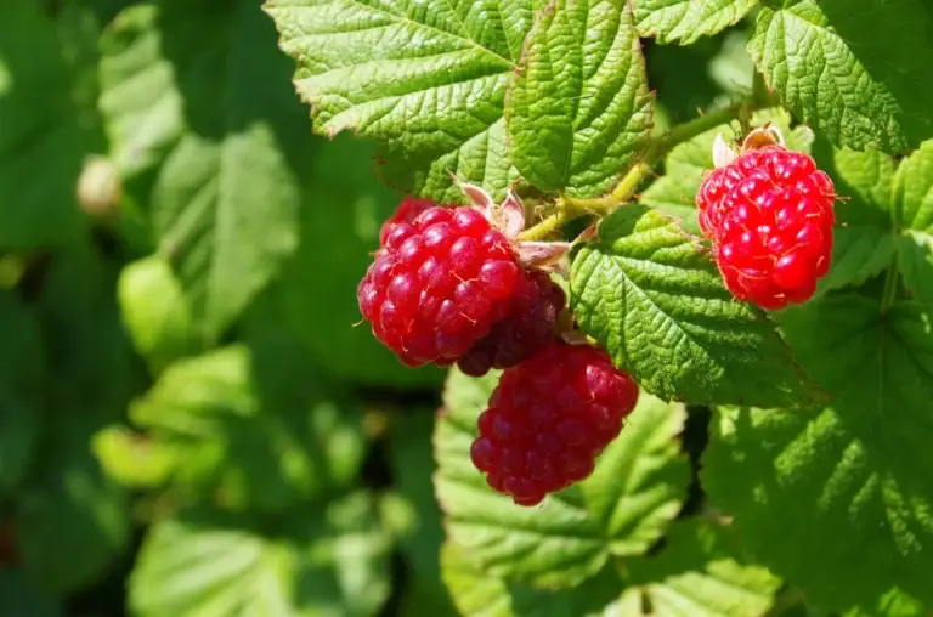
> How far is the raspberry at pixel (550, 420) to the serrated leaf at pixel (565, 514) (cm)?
Approx. 5.9 centimeters
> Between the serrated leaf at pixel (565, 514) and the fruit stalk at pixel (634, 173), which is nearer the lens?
The fruit stalk
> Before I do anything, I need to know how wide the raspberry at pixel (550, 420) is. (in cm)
Approx. 2.2 centimeters
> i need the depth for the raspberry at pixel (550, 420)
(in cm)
Approx. 19.7 centimeters
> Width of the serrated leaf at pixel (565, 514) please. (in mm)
Approx. 39 millimeters
